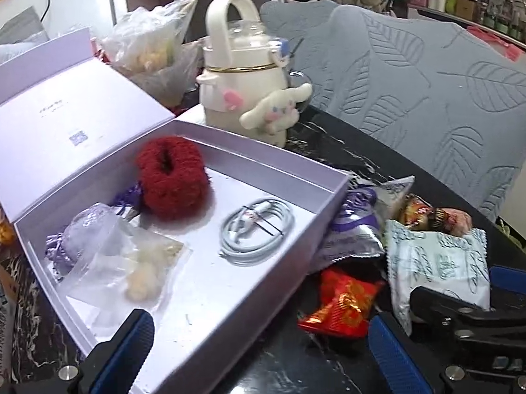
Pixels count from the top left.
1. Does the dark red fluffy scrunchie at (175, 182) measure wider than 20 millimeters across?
Yes.
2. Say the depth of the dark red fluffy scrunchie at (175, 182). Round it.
24 centimeters.
